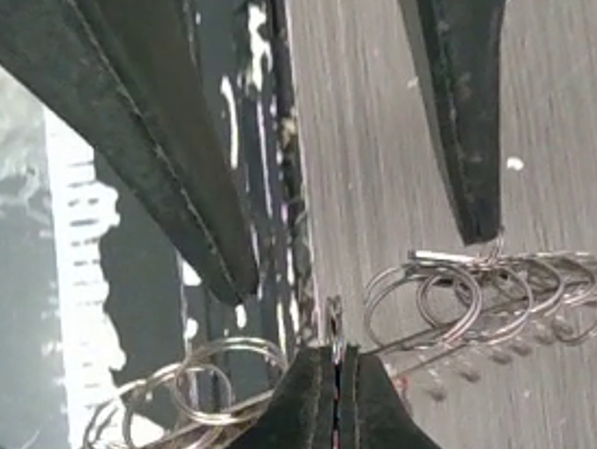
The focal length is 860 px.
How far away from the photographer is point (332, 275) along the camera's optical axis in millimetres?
461

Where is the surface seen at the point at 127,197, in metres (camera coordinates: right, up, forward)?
(-0.092, 0.014, 0.473)

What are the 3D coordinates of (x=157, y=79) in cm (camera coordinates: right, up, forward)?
(-1.9, 1.9, 11.7)

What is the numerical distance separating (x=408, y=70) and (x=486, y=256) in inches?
4.34

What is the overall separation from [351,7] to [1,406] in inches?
11.36

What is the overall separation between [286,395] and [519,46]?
0.39 meters

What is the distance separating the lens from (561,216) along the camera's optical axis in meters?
0.46

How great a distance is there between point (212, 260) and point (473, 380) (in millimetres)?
343

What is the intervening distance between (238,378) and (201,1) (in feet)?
0.69

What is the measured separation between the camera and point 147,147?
11.5 centimetres

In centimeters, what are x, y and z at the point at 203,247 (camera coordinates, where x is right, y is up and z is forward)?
(-1.4, -0.4, 13.0)

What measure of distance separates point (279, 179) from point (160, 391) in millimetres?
130

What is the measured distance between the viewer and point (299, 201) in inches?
18.52

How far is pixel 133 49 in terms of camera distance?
112mm

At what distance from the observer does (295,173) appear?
0.47m

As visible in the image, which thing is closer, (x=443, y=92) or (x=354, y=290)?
(x=443, y=92)

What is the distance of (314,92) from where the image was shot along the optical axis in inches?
18.67

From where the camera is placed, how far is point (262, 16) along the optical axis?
1.576 ft

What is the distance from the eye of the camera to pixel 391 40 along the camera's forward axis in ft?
1.56
